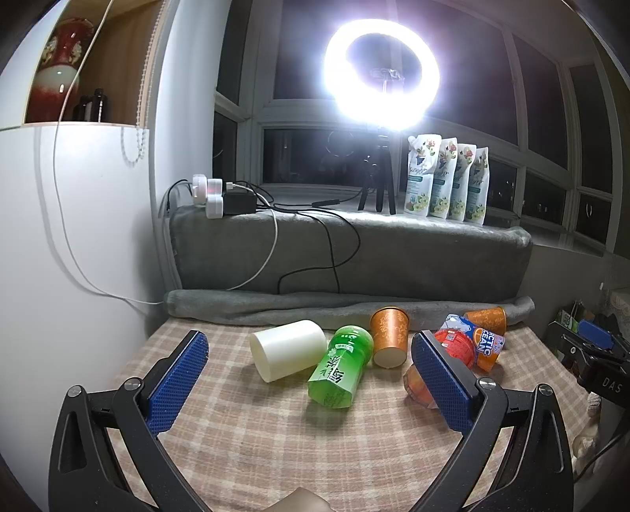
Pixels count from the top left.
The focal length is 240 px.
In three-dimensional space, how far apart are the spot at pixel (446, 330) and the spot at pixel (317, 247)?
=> About 259 millimeters.
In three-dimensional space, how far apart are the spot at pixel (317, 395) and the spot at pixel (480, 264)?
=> About 419 millimeters.
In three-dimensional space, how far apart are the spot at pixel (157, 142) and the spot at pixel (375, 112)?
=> About 469 millimeters.
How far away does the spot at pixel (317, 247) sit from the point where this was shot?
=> About 435 millimeters.
